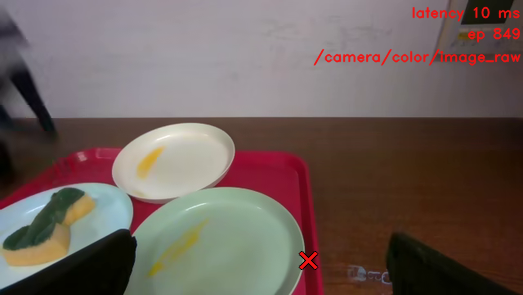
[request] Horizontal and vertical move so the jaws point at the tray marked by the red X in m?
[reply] Just 0.051 m to the right and 0.151 m down.
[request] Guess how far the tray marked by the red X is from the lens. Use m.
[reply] Estimated at 0.275 m.
